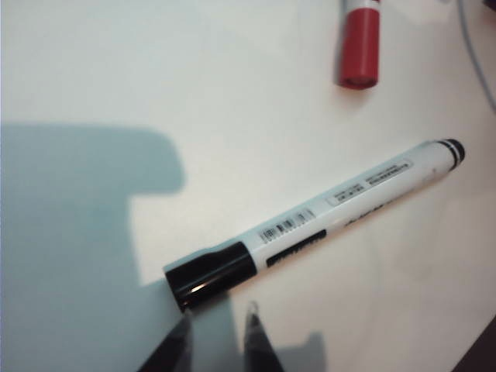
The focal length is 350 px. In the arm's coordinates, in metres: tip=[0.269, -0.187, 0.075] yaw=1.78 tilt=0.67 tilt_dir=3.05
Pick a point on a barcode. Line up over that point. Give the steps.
Barcode: at (298, 218)
Spot straight below the gripper: (207, 303)
Offset right in the picture ≈ 0.035 m
Offset up in the picture ≈ 0.031 m
Picture right, in the arm's axes = (cos(yaw), sin(yaw)) = (cos(1.78), sin(1.78)) = (-0.208, 0.978)
Picture up, in the arm's axes = (-sin(yaw), cos(yaw)) = (-0.978, -0.208)
Move = offset right × picture right + offset up × picture up = 0.035 × (-0.208, 0.978) + 0.031 × (-0.978, -0.208) = (-0.038, 0.028) m
Goal = tip + move = (0.269, -0.187) + (-0.038, 0.028) = (0.231, -0.159) m
Distance to move = √((-0.038)² + 0.028²) = 0.047 m
Lined up before moving (within 0.02 m)? 0.047 ≥ 0.02, so no
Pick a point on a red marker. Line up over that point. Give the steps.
Red marker: at (359, 71)
Spot straight below the gripper: (207, 303)
Offset right in the picture ≈ 0.061 m
Offset up in the picture ≈ 0.095 m
Picture right, in the arm's axes = (cos(yaw), sin(yaw)) = (cos(1.78), sin(1.78)) = (-0.208, 0.978)
Picture up, in the arm's axes = (-sin(yaw), cos(yaw)) = (-0.978, -0.208)
Move = offset right × picture right + offset up × picture up = 0.061 × (-0.208, 0.978) + 0.095 × (-0.978, -0.208) = (-0.106, 0.040) m
Goal = tip + move = (0.269, -0.187) + (-0.106, 0.040) = (0.163, -0.147) m
Distance to move = √((-0.106)² + 0.040²) = 0.113 m
Lined up before moving (within 0.02 m)? 0.113 ≥ 0.02, so no
